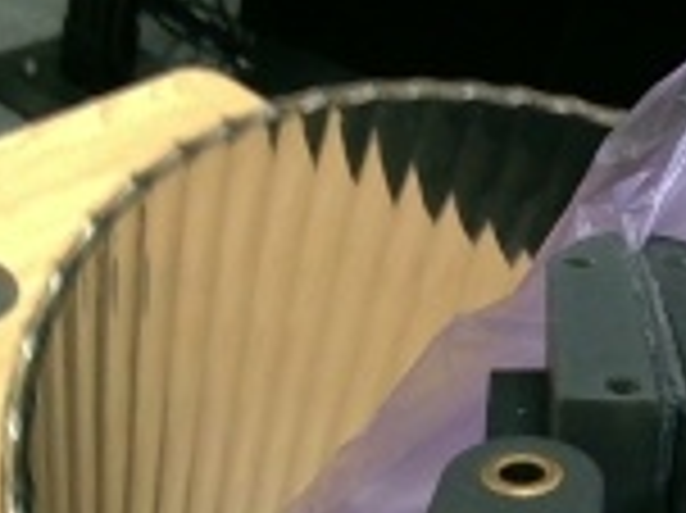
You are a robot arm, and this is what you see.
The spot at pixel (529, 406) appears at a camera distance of 8.6 centimetres.
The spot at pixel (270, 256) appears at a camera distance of 22.9 centimetres.
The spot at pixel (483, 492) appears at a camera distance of 6.7 centimetres.
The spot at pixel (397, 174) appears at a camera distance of 23.9 centimetres.
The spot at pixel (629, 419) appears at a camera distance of 7.4 centimetres.
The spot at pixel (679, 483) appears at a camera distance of 7.6 centimetres.
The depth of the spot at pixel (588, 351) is 8.0 centimetres.
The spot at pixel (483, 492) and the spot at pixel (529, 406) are 2.0 centimetres apart.
